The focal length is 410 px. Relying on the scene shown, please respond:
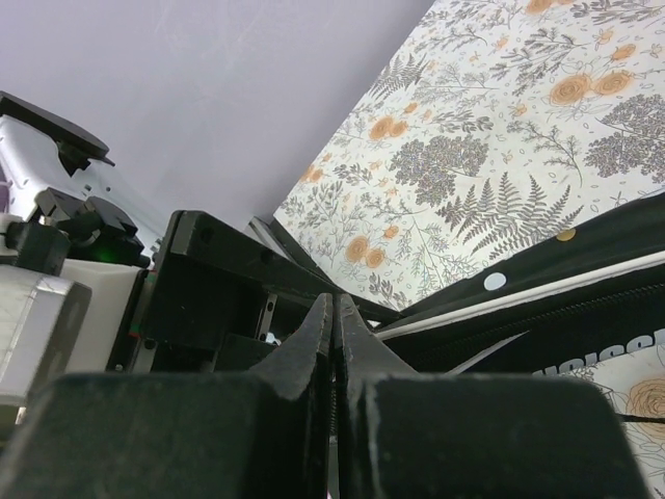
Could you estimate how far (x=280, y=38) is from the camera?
68.6cm

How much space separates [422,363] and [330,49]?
2.240 ft

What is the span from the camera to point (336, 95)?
0.770 meters

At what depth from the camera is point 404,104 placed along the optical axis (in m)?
0.633

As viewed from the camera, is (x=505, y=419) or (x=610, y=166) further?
(x=610, y=166)

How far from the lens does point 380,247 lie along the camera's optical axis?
1.700ft

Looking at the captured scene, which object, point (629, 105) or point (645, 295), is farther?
point (629, 105)

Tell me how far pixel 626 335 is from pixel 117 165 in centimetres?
71.2

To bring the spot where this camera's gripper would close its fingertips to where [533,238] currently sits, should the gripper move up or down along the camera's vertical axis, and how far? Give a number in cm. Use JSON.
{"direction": "up", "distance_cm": 3.4}

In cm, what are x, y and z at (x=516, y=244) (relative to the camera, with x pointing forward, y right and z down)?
(39.1, 17.4, -0.9)

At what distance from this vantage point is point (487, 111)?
50.1 cm

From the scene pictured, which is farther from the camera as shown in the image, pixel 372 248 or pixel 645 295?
pixel 372 248

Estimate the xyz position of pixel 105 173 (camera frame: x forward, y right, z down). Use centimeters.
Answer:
(47.1, -27.0, -9.4)

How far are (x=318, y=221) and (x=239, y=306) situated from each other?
0.438 meters

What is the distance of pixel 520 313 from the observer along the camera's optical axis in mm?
172

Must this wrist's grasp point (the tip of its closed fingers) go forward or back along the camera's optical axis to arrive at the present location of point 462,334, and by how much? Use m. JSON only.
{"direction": "forward", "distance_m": 0.033}

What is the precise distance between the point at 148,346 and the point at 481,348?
0.149m

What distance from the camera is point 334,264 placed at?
56.9cm

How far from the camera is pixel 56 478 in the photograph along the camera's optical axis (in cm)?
2.9

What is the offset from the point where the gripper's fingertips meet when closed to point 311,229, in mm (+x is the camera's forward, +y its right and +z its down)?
(499, -39, -59)

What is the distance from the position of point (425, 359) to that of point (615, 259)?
9.0cm

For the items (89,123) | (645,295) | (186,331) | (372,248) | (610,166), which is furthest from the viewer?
(89,123)

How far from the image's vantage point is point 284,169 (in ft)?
2.593

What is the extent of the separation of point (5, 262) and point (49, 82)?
23.68 inches

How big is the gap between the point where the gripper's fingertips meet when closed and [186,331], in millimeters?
79

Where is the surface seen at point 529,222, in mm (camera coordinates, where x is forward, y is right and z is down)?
(392, 187, -30)

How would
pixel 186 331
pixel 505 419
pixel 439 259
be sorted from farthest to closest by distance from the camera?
pixel 439 259 > pixel 186 331 > pixel 505 419
